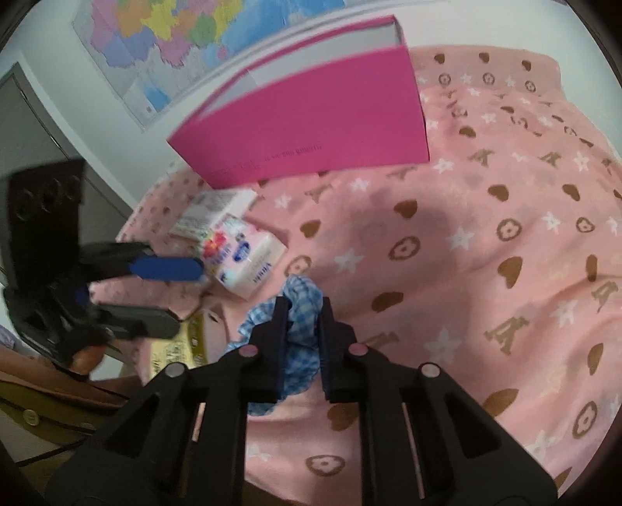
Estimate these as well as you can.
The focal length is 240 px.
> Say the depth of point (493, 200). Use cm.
about 13.0 cm
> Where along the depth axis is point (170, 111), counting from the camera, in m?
about 0.558 m
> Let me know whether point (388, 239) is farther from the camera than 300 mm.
no
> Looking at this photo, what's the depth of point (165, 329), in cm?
about 10.1 cm
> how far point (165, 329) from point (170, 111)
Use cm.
about 71.2 cm
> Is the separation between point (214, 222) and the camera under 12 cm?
no
